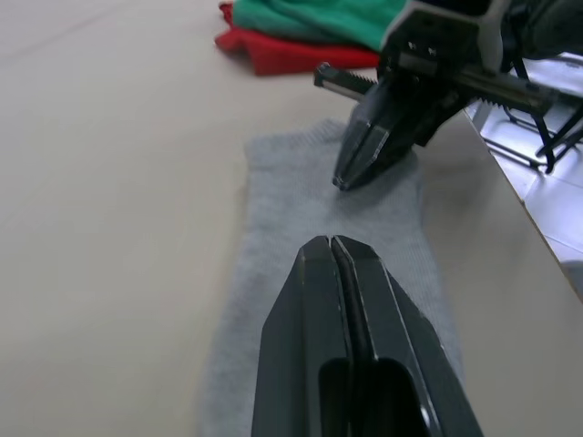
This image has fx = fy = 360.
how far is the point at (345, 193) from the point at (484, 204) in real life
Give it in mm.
It comes to 83 millimetres.
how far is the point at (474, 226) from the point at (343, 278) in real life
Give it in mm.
It comes to 139 millimetres.
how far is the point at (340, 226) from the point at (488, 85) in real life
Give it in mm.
It comes to 100 millimetres.
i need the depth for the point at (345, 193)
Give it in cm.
Its depth is about 17.8 centimetres.
